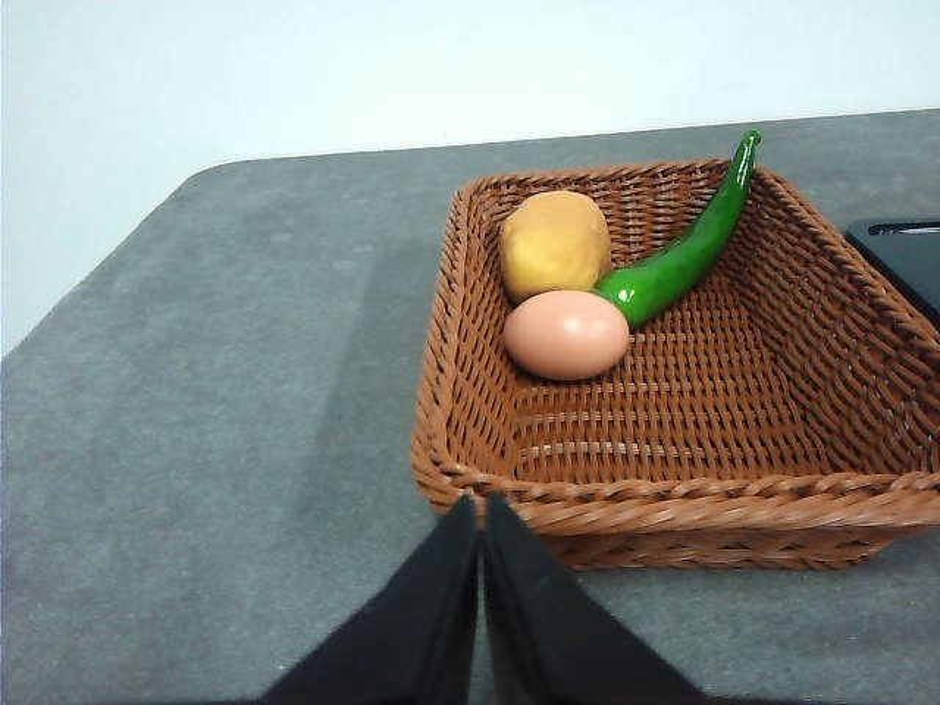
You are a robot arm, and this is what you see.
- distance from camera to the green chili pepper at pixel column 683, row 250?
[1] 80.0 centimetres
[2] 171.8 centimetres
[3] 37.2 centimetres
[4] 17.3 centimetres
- [3]
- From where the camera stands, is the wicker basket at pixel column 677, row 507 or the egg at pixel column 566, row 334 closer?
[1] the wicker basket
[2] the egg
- [1]
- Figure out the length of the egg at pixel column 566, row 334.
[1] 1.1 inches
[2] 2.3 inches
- [2]
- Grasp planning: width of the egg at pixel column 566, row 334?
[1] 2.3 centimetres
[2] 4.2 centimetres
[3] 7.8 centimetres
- [2]
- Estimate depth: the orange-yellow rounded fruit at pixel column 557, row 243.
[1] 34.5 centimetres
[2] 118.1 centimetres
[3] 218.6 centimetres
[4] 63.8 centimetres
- [1]
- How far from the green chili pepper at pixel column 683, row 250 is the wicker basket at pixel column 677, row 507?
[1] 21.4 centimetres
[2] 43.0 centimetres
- [1]
